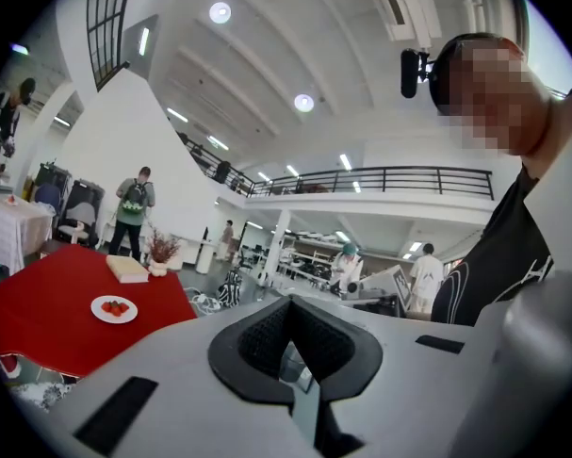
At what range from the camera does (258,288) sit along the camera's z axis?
3368mm

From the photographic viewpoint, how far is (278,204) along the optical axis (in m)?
4.593

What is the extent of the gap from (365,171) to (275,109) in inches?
165.90

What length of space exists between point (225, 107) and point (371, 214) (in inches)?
268.99

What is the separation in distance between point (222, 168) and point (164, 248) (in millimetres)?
5382

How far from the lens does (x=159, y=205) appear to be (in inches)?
96.41

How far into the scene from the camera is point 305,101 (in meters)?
2.939

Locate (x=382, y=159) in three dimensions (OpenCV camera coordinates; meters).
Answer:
(2.612, -1.887, 3.225)

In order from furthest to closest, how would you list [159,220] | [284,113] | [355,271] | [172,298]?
[284,113] > [159,220] > [355,271] > [172,298]

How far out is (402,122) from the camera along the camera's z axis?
9.776 ft

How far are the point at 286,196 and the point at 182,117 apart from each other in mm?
6808

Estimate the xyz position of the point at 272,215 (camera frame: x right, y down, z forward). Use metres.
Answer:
(-0.504, -0.524, 5.417)

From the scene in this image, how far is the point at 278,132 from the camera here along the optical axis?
553.8 centimetres

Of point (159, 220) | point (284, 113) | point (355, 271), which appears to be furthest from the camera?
point (284, 113)

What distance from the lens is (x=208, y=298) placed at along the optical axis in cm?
195.0

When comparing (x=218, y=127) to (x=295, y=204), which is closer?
(x=295, y=204)

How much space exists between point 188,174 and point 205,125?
5.005 m

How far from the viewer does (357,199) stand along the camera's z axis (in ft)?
9.760

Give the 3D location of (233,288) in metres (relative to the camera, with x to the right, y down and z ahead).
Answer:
(-0.811, 0.923, 2.037)

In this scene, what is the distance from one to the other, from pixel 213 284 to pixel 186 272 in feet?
2.288

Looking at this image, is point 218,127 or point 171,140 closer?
point 171,140

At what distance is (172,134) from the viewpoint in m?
2.463

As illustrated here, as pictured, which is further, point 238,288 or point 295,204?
point 295,204
